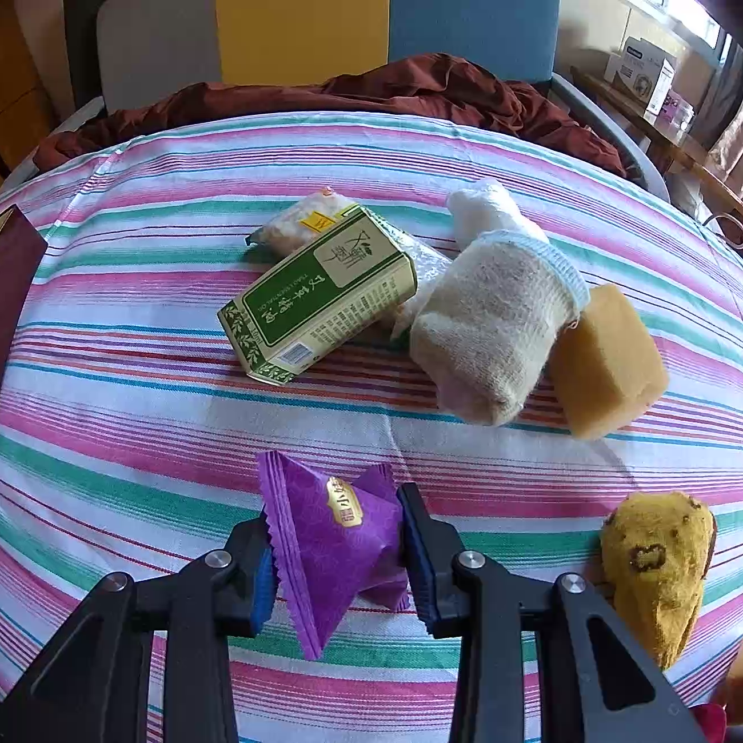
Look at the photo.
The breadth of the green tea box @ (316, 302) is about 40 millimeters.
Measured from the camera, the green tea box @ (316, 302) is 121 millimeters away.
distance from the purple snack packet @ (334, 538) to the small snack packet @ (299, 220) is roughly 152 millimeters
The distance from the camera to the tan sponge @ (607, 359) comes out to 114 millimeters.
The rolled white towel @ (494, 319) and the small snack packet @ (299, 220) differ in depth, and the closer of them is the rolled white towel.
